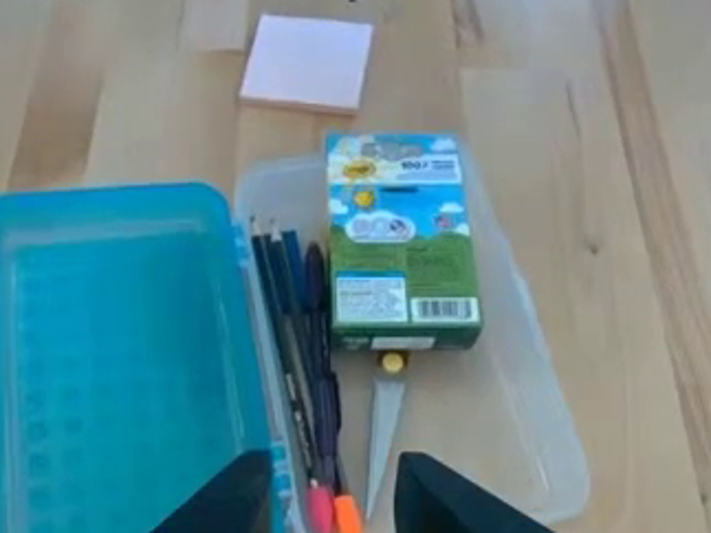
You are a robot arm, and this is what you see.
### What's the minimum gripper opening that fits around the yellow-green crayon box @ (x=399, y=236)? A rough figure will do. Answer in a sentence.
The real width of the yellow-green crayon box @ (x=399, y=236) is roughly 3in.

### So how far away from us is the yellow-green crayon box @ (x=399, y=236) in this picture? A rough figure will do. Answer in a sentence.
Relative to the camera, the yellow-green crayon box @ (x=399, y=236) sits at a depth of 14in.

